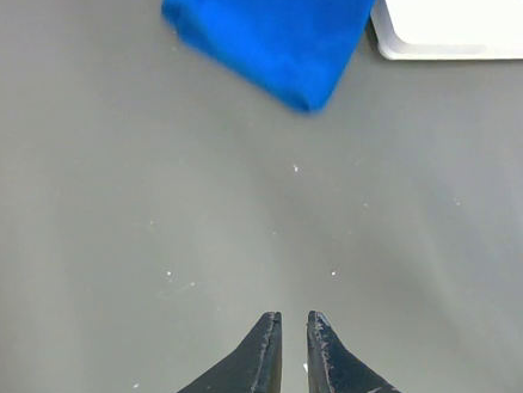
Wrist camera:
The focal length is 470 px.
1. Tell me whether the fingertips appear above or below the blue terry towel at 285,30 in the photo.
below
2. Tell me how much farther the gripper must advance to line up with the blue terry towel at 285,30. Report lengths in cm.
37.4 centimetres
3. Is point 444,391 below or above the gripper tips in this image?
below
